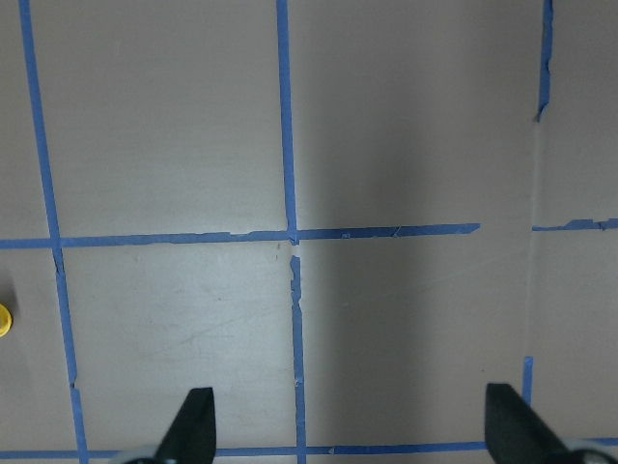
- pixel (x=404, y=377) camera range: 19 inches
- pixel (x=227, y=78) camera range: 17 inches
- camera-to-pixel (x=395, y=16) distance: 16 inches
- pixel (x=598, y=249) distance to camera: 18 inches
